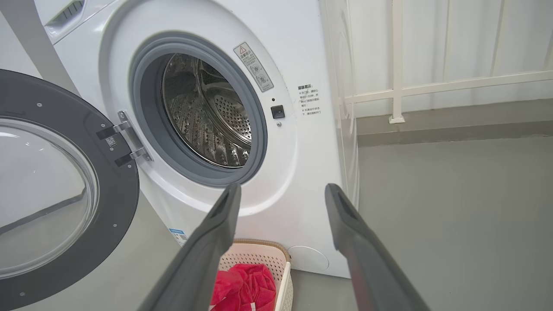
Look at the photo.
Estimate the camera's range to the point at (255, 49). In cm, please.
30.8 cm
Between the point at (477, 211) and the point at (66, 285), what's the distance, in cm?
100.8 cm
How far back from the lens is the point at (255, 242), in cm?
51.7 cm
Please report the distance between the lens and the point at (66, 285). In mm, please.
395 mm
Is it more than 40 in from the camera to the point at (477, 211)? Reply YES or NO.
NO
